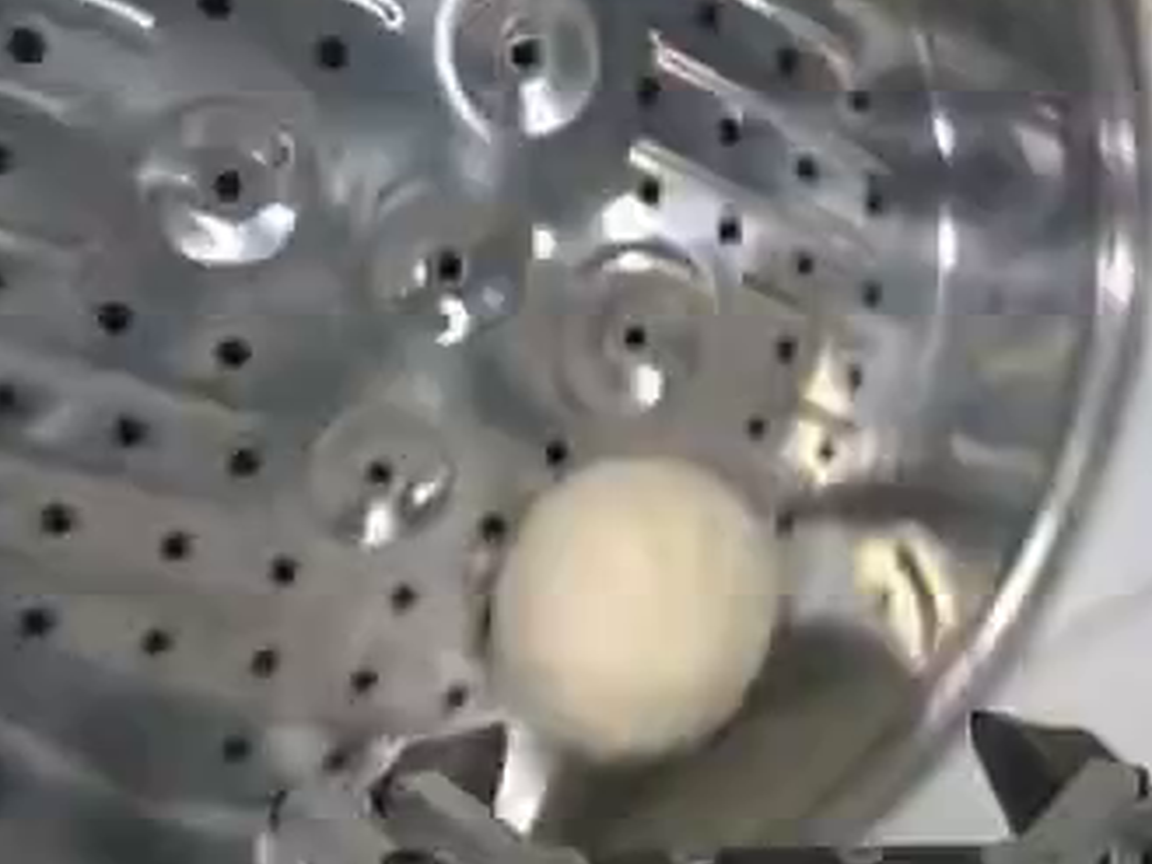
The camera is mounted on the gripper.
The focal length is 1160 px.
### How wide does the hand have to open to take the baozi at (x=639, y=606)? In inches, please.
2.7 in

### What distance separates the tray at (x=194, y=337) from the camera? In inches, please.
9.8 in

